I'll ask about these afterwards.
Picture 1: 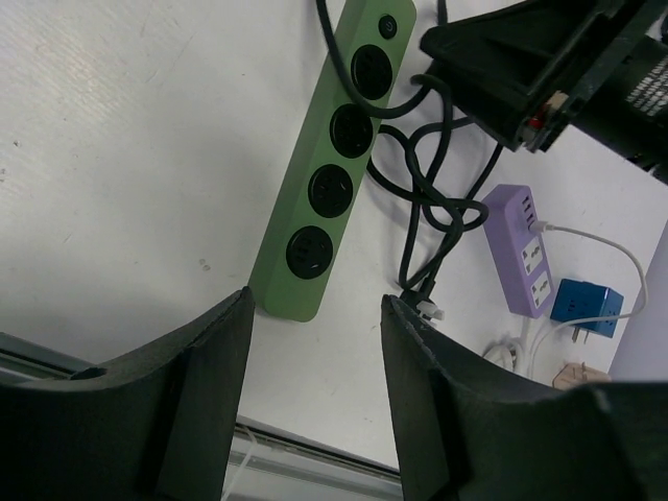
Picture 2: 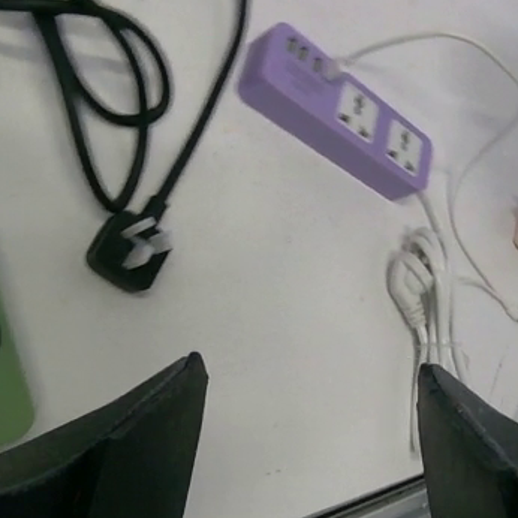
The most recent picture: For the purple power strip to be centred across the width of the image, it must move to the left.
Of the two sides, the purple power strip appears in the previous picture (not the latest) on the right.
